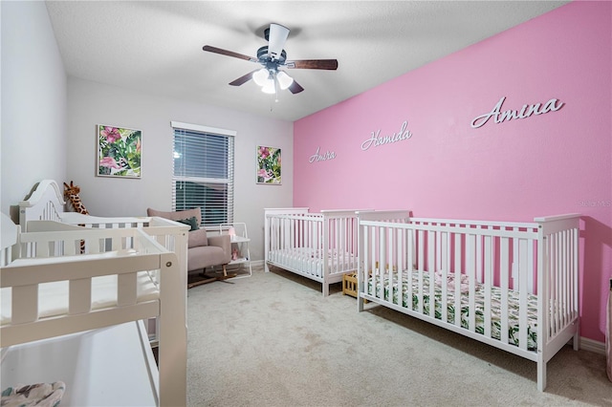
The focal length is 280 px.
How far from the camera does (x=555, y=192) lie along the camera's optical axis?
76.2 inches

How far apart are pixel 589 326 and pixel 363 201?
2.07 m

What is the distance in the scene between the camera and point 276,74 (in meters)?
2.29

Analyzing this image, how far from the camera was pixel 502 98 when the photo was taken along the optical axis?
86.0 inches

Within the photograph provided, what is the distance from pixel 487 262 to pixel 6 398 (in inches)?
81.3

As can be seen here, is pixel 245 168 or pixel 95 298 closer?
pixel 95 298

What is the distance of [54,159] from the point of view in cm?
237

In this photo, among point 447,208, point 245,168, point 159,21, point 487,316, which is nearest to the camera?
point 487,316

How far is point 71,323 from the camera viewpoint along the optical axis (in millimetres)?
703

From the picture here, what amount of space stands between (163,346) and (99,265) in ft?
0.90

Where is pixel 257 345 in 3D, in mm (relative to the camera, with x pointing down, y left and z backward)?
(935, 318, -1839)

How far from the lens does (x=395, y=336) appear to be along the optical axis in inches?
76.9

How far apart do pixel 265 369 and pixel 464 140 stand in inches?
92.1

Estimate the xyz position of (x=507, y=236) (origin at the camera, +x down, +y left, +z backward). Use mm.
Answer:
(185, -1126, -1562)

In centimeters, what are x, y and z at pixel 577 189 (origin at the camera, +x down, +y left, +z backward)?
(-9, -180, -185)

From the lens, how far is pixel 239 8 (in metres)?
1.89

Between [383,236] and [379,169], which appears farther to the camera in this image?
[379,169]

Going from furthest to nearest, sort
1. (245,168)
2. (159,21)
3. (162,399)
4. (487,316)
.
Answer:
(245,168)
(159,21)
(487,316)
(162,399)

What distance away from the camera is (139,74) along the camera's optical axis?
2.84 meters

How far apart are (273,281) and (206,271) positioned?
963 millimetres

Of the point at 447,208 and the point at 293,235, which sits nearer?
the point at 447,208

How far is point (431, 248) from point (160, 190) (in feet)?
10.2

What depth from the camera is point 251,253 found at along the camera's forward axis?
4102 mm
